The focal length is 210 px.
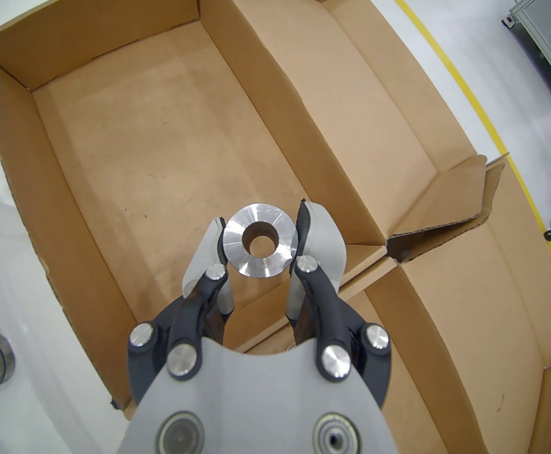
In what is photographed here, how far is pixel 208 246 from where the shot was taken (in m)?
0.103

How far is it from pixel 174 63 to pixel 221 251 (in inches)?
8.95

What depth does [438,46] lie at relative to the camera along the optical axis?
3.583 ft

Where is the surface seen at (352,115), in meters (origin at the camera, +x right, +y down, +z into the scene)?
(0.078, -0.095, 0.186)

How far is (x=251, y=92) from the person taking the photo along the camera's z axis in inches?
8.23

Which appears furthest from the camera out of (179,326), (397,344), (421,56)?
(421,56)

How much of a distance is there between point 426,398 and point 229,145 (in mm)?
337

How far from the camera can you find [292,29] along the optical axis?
0.192 m

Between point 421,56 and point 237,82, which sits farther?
point 421,56

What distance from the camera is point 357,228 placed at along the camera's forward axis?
17.0 centimetres

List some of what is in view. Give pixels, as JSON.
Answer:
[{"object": "metal ring", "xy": [259, 240]}]

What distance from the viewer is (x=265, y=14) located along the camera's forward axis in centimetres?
17.7

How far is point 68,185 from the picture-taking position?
0.608 feet

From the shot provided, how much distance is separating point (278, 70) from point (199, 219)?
5.71 inches

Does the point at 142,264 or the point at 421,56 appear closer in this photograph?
the point at 142,264

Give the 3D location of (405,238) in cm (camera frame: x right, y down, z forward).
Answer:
(10.3, 1.5, 15.0)

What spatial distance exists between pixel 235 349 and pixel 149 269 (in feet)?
0.364

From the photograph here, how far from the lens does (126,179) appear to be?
0.194 meters
